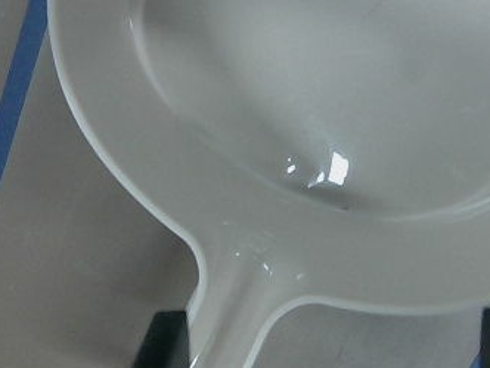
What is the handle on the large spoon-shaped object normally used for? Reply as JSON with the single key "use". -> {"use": "gripping and lifting the object"}
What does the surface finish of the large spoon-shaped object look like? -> It is smooth and glossy, with small bright reflections of light on it.
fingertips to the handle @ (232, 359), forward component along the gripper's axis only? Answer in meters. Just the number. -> 0.077
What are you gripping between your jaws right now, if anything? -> Nothing, the jaws are open
